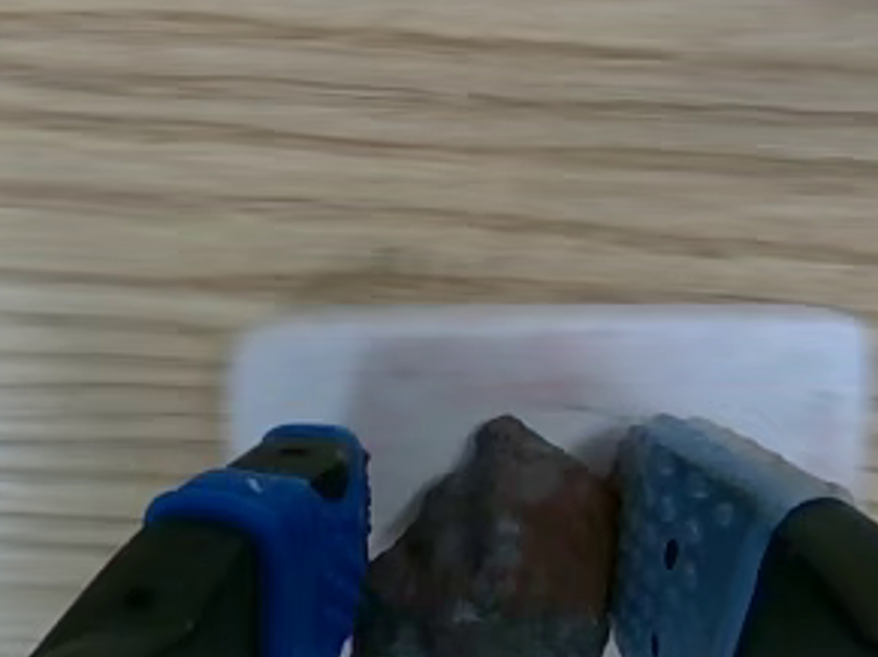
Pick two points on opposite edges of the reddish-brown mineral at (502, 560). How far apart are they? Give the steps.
True size ≈ 2.5 cm
Endpoints: (387, 551), (609, 569)
Apparent size = √((609 − 387)² + (569 − 551)²) = 223 px
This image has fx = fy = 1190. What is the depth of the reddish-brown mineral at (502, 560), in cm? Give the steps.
Distance from the camera = focal length × true size / apparent size = 1190 × 2.5 / 223 = 13.3 cm
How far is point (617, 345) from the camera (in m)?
0.12
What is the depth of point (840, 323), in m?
0.11
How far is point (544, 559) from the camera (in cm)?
13.1
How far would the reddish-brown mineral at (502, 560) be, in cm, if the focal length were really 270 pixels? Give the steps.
Distance from the camera = focal length × true size / apparent size = 270 × 2.5 / 223 = 3.0 cm
